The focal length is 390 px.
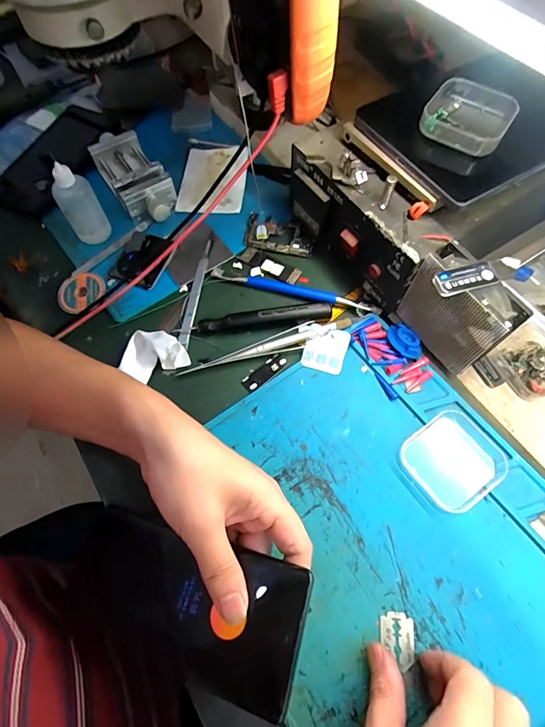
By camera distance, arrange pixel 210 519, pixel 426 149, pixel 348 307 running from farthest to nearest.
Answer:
pixel 348 307, pixel 426 149, pixel 210 519

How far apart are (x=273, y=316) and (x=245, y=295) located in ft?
0.15

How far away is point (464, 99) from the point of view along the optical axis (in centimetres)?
31.7

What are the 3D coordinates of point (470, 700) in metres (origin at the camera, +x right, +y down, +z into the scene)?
(0.100, 0.170, 0.194)

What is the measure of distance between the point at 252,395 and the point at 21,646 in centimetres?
22.7

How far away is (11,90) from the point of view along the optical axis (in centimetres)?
50.4

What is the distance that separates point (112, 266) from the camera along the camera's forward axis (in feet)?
1.28

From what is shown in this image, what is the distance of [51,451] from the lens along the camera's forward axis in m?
1.06

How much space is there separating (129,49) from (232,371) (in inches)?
10.83

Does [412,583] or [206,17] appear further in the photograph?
[206,17]

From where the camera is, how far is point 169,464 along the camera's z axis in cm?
22.8

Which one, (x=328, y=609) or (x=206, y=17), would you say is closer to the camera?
(x=328, y=609)

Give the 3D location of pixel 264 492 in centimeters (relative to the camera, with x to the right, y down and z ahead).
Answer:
(-0.5, 8.0, 24.0)

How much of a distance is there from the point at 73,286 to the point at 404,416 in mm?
329

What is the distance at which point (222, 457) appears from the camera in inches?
9.58

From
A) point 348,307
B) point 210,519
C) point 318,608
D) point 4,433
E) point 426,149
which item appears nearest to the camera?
point 210,519

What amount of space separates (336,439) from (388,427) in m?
0.04

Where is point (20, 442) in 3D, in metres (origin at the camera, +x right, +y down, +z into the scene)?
(-0.674, 0.211, 1.031)

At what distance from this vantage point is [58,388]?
0.27 m

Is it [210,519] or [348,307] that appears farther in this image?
[348,307]

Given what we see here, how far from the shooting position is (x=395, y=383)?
0.33 metres

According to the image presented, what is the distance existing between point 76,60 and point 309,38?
0.20 meters

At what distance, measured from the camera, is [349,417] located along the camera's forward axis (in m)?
0.32
